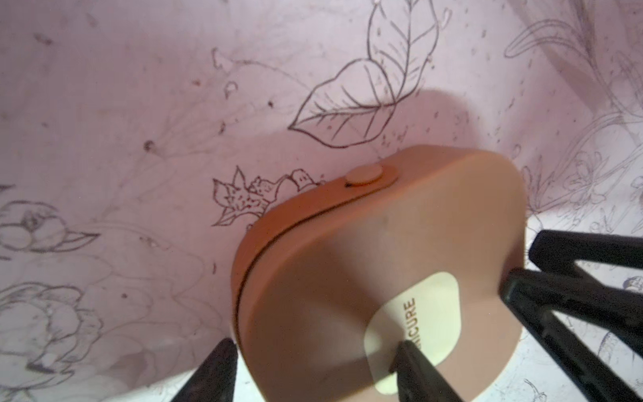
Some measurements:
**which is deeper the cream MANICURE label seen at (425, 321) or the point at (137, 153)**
The cream MANICURE label seen at (425, 321).

